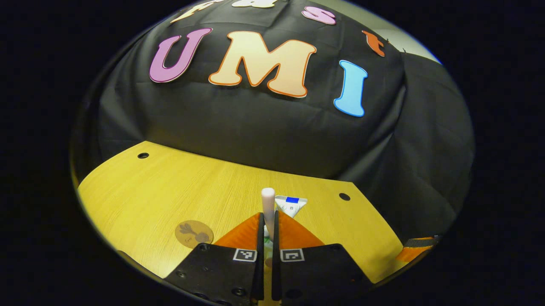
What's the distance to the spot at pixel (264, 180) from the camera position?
50.2 centimetres
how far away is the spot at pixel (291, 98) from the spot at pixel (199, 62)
38.3 centimetres
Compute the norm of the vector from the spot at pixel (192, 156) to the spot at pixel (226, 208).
33.4 centimetres
